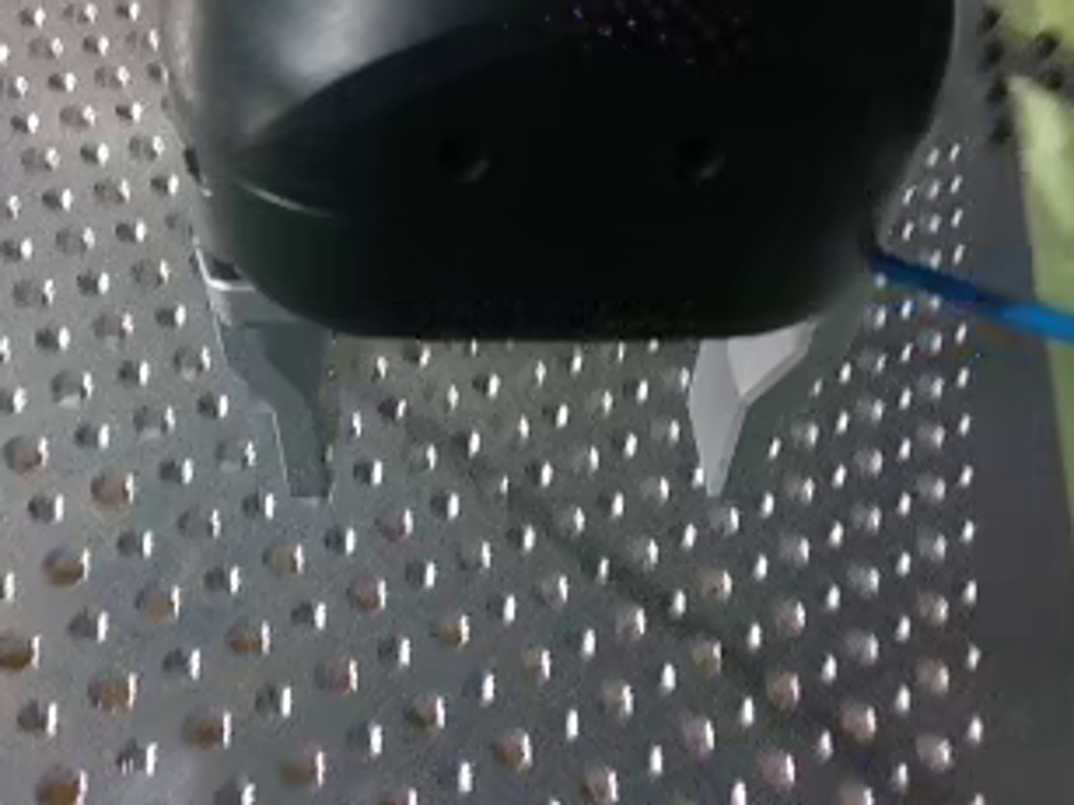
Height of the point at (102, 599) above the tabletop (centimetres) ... 0.0
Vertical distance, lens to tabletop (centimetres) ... 21.3
